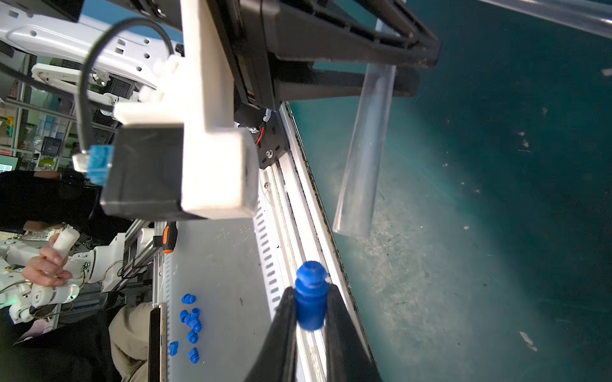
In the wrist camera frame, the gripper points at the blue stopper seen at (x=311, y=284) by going up.
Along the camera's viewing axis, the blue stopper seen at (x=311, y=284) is 3.3 inches out.
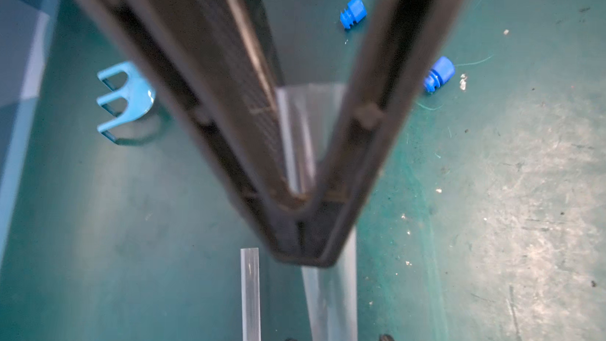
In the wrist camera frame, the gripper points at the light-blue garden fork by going up.
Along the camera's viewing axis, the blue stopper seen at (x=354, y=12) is 8.1 inches out.
